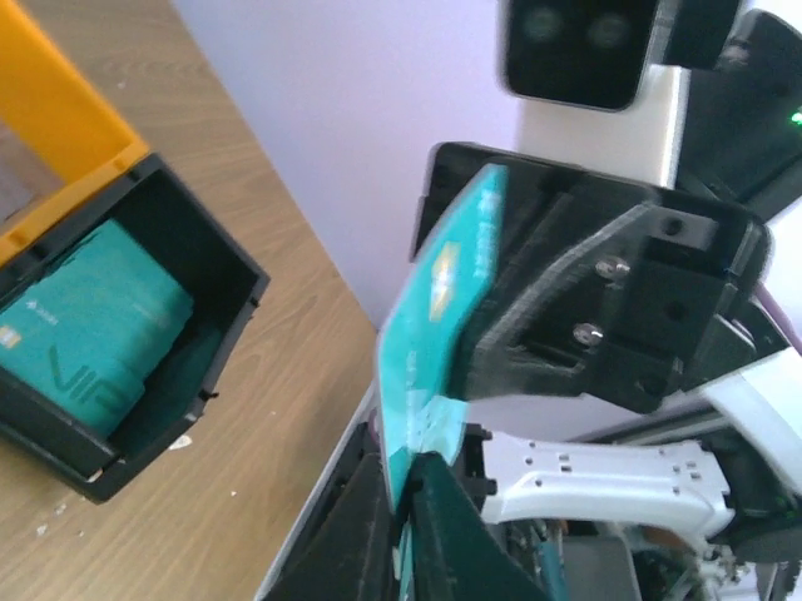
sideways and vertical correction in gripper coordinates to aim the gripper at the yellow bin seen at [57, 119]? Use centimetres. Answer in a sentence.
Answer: The gripper should go 21.9 centimeters left and 4.6 centimeters up.
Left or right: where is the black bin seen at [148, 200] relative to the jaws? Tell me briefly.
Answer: Hmm, left.
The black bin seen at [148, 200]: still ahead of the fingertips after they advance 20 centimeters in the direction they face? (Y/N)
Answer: Y
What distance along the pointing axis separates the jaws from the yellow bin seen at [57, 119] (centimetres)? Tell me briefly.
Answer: 25.9 centimeters.
